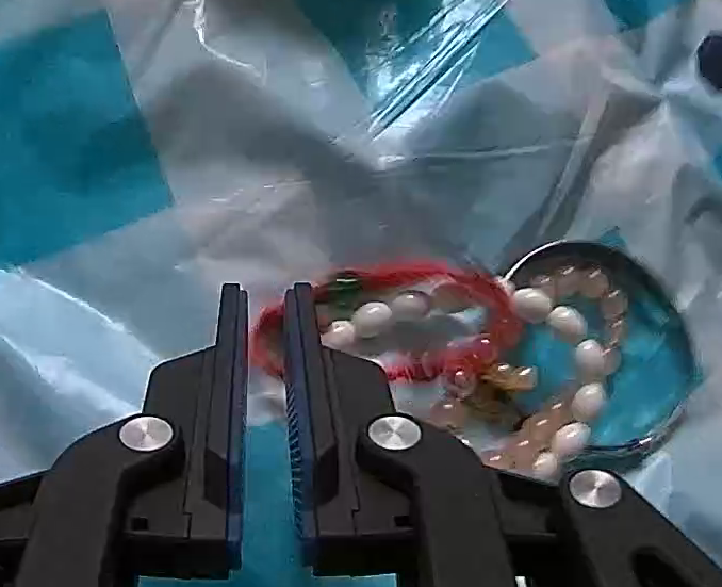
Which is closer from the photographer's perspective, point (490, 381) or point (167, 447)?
point (167, 447)

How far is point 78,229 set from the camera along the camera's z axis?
142 millimetres

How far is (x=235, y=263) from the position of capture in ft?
0.49

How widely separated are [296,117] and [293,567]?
10.3cm

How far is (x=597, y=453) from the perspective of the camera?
6.32 inches

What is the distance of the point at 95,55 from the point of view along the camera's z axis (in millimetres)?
145

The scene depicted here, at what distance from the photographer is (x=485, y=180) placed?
6.73 inches

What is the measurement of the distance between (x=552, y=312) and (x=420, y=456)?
0.321 ft

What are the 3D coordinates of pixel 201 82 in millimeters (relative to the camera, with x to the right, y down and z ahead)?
(-39, -51, 151)

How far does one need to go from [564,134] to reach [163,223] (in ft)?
0.38

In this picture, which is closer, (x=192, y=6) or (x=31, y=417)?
(x=31, y=417)

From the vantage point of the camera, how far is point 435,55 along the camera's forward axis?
17.6 cm

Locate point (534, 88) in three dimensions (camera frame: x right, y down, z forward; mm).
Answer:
(52, -57, 181)

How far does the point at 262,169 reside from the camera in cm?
15.4

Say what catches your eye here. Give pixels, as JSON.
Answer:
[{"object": "red cord bracelet", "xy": [392, 312]}]

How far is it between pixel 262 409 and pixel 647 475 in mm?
103

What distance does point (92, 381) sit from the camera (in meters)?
0.13

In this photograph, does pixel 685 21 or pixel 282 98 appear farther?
pixel 685 21
